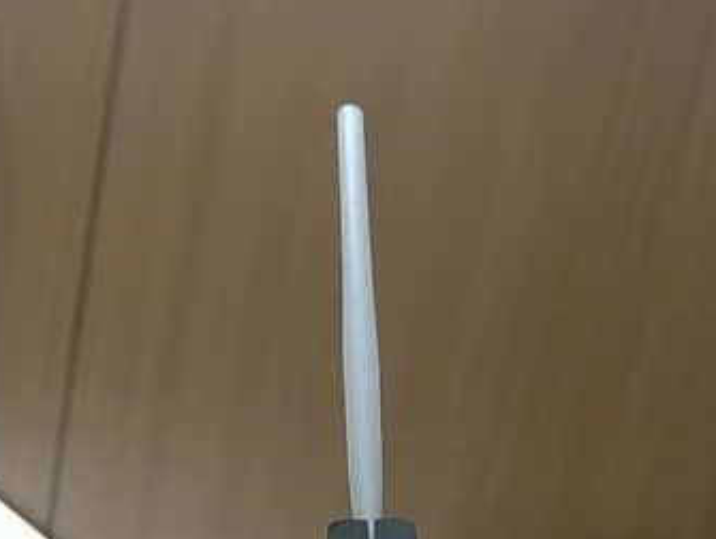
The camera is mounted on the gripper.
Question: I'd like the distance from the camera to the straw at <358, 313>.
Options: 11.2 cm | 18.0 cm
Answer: 18.0 cm

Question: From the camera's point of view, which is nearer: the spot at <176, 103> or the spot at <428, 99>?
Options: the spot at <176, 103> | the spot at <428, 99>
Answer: the spot at <428, 99>

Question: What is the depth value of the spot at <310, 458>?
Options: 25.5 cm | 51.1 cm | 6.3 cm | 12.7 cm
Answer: 51.1 cm

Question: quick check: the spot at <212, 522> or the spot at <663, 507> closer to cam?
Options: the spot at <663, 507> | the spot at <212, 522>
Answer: the spot at <663, 507>

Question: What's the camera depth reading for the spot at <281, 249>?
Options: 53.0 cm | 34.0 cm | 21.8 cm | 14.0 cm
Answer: 53.0 cm

